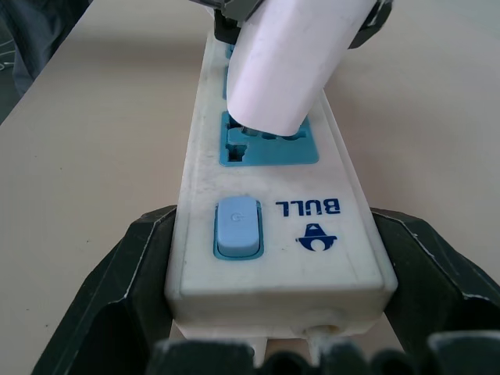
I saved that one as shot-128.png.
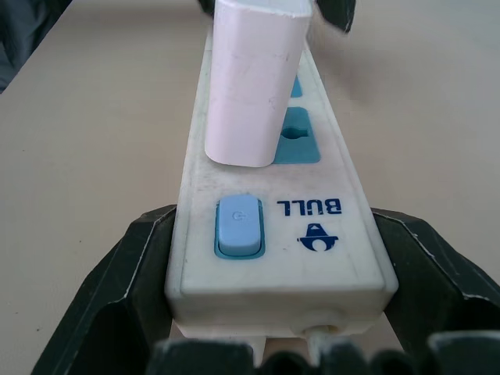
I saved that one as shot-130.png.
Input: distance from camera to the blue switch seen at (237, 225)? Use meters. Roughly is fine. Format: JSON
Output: {"value_m": 0.08}
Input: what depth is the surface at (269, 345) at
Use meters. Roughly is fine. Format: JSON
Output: {"value_m": 0.09}
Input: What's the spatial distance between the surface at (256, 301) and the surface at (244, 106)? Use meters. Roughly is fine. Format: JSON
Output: {"value_m": 0.05}
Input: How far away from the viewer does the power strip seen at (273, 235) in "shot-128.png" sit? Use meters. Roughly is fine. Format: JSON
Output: {"value_m": 0.08}
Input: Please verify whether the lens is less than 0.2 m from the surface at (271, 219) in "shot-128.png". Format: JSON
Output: {"value": true}
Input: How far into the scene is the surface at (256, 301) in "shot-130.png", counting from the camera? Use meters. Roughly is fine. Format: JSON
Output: {"value_m": 0.07}
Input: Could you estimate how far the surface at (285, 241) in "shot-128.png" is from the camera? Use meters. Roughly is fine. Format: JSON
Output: {"value_m": 0.08}
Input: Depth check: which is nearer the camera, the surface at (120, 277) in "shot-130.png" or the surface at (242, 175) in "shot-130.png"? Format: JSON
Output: {"value": "surface at (120, 277) in \"shot-130.png\""}
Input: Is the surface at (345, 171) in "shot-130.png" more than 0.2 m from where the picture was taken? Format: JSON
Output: {"value": false}
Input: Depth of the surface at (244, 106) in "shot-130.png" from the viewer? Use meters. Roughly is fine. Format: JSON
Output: {"value_m": 0.08}
